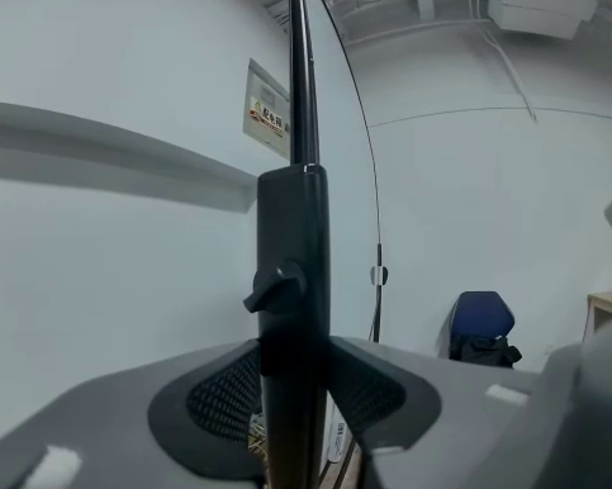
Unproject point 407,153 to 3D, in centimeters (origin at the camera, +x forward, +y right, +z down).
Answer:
(128.4, 76.5, -68.4)

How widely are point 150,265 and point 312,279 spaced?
651 mm

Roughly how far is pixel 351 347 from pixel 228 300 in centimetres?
83.9

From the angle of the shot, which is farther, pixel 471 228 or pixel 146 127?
pixel 471 228

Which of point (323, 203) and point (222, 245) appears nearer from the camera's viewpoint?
point (323, 203)

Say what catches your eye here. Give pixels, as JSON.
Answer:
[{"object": "small knob", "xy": [275, 288]}]

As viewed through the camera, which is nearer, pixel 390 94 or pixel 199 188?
pixel 199 188

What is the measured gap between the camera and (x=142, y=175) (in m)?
0.479

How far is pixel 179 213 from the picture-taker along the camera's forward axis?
60.9cm

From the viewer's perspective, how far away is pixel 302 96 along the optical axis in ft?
0.345

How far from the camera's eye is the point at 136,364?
0.408 m

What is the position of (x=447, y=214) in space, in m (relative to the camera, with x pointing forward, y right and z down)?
(1.176, 0.998, -0.214)

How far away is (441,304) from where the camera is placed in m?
1.190

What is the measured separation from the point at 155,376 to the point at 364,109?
189.2cm

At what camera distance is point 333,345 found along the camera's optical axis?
89 mm

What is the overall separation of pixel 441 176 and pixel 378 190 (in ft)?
1.565

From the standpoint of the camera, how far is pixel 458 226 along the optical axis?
1144 millimetres

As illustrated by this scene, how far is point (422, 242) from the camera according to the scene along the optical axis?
126.1 cm
